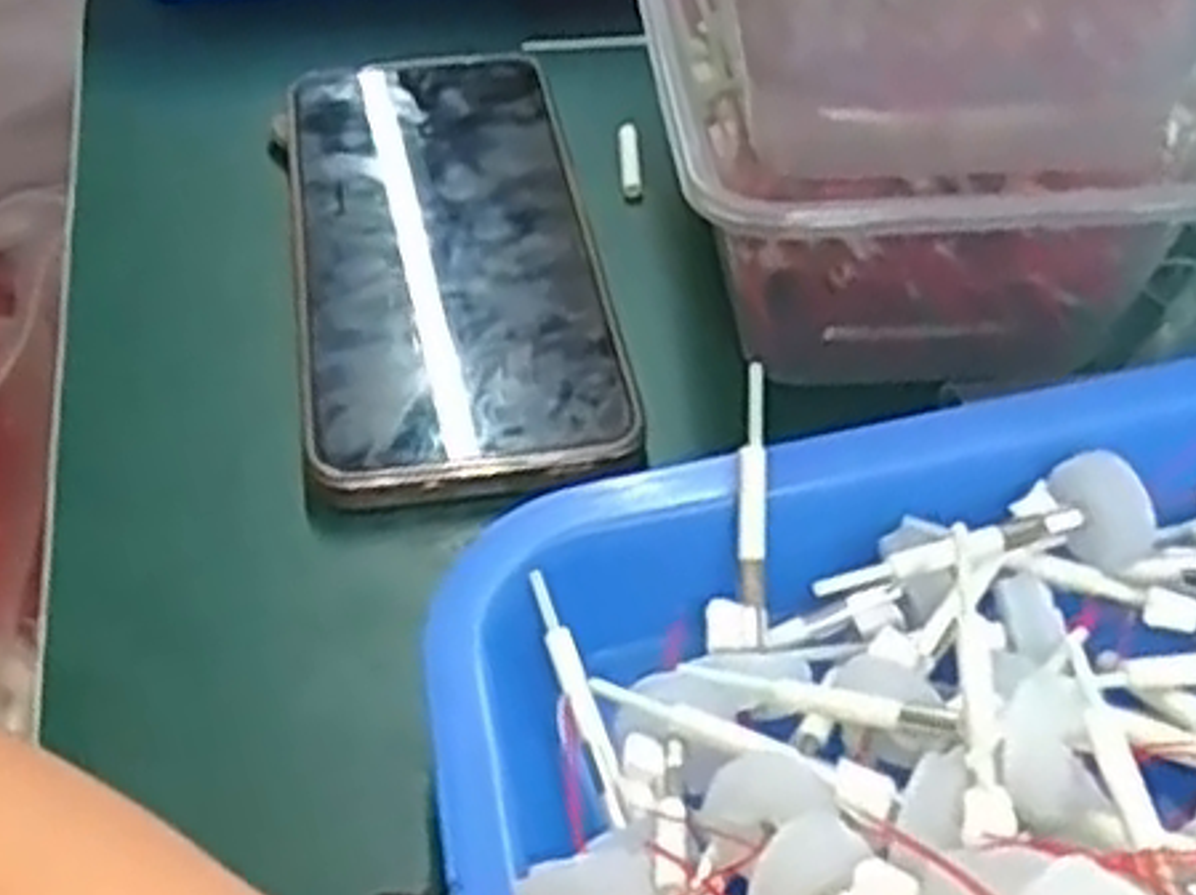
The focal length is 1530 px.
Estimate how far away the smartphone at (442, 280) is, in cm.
39.6
